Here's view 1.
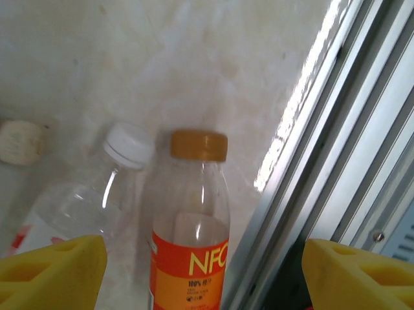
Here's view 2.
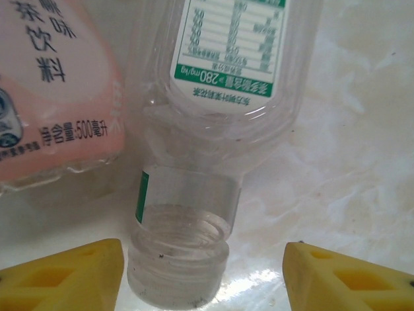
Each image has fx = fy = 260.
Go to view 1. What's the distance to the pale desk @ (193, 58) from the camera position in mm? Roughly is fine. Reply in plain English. 187 mm from the camera.
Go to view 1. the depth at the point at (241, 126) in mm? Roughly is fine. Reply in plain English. The depth is 200 mm.
